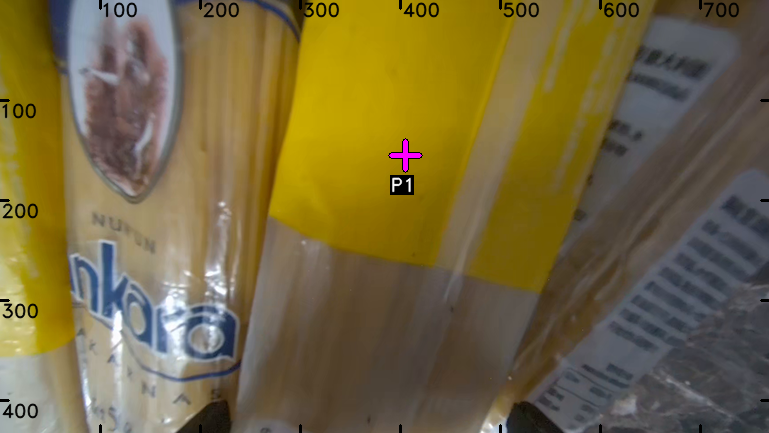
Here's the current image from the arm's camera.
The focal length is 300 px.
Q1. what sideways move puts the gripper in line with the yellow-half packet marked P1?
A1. right by 1.0 centimeters

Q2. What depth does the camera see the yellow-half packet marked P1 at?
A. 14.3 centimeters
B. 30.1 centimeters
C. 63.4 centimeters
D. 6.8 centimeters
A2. D

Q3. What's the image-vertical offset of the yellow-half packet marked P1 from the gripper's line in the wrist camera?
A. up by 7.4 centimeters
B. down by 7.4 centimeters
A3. A

